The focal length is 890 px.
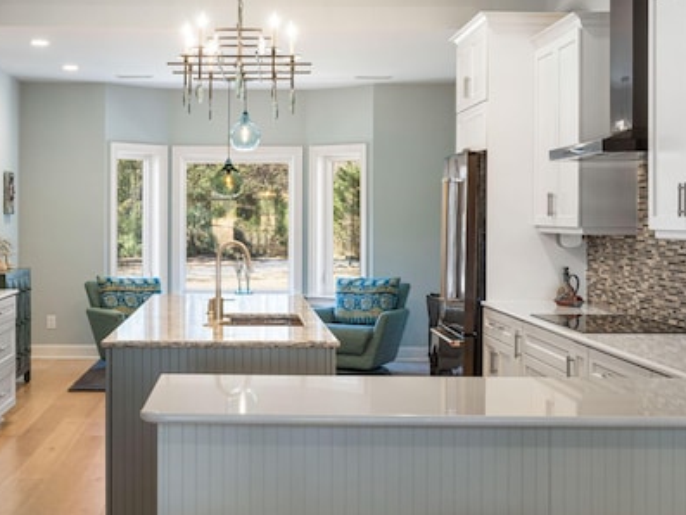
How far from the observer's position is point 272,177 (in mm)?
9443

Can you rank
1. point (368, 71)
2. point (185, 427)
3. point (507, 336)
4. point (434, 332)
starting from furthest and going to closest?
point (368, 71)
point (434, 332)
point (507, 336)
point (185, 427)

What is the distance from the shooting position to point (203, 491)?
2087 mm

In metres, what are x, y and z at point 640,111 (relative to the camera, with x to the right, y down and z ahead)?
(1.30, -0.64, 3.94)

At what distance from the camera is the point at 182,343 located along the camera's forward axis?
11.6 ft

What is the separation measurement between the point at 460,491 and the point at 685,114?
2.00m

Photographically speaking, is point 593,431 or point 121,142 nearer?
point 593,431

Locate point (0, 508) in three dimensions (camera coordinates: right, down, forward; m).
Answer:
(-1.60, 1.18, 4.14)

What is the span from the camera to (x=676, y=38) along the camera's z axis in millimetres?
3534

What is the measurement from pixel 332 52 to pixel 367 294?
6.92 feet

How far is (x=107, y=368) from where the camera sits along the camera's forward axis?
3.56 meters

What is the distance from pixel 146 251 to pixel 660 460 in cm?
762

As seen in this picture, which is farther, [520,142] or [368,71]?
[368,71]

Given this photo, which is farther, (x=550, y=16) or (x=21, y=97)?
(x=21, y=97)

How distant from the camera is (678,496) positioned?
83.4 inches

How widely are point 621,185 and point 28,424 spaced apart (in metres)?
4.01

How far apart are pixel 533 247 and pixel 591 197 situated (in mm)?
767

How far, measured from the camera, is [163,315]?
4.41 metres

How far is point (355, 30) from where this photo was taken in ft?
18.4

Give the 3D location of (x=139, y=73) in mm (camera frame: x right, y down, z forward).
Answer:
(-1879, -1696, 8073)

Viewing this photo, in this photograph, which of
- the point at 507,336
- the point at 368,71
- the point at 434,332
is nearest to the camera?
the point at 507,336

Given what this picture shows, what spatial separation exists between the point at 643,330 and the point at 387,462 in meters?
2.17

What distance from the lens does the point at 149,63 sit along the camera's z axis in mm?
7543
